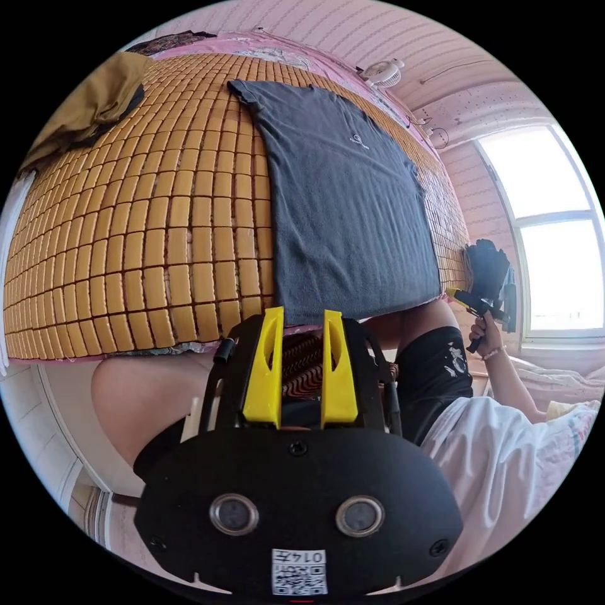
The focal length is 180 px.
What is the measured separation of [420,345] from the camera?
1.247ft

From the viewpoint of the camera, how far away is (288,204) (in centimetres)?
20.3

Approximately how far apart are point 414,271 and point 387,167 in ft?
0.93

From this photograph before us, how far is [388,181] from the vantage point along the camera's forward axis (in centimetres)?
32.8

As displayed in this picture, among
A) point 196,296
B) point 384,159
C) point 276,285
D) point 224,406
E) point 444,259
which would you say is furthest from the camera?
point 444,259

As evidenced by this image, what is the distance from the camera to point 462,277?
574mm

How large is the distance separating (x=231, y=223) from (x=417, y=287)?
1.240 ft

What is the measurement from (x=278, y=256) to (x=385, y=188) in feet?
1.04

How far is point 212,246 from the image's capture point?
6.46 inches

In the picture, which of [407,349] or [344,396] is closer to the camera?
[344,396]

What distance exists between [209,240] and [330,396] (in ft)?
0.59

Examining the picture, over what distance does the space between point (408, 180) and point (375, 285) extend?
397 millimetres

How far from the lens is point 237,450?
4.3 centimetres

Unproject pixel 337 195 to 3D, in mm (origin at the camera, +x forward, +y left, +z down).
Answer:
(244, -51, -177)

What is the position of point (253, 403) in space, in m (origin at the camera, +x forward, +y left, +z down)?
(0.063, 0.021, 0.038)

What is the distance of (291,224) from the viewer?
0.20m

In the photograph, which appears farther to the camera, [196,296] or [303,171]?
[303,171]

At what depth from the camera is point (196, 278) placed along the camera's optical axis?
0.15 meters

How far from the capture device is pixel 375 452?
4.3cm

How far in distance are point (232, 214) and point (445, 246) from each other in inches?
26.72

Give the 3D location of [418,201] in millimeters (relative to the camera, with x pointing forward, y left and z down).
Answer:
(396, -330, -305)

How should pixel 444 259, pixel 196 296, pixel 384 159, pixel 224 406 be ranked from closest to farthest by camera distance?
1. pixel 224 406
2. pixel 196 296
3. pixel 384 159
4. pixel 444 259

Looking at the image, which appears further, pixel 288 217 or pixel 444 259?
pixel 444 259
